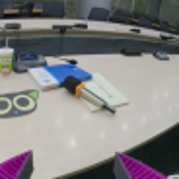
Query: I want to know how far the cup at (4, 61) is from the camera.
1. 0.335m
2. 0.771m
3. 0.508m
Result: 2
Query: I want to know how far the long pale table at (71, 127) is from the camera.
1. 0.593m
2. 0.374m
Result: 1
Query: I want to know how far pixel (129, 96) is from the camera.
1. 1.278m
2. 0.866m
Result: 2
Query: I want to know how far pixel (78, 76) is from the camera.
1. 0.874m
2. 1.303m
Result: 1
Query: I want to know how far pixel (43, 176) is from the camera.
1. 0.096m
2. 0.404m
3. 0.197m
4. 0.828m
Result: 2
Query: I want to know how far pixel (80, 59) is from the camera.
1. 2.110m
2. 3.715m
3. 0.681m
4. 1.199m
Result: 4
